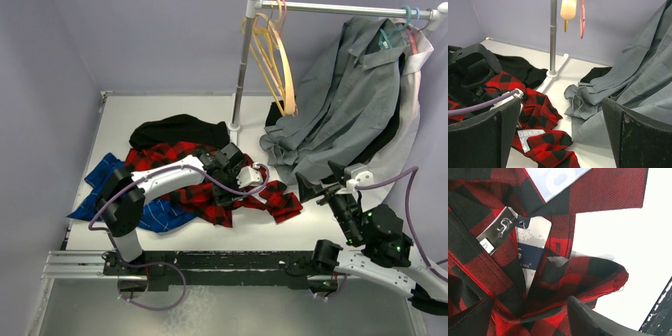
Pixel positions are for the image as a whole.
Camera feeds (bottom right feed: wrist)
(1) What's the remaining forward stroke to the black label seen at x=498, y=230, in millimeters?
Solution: around 26 mm
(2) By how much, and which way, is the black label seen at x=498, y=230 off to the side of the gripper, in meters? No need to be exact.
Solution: left 0.02 m
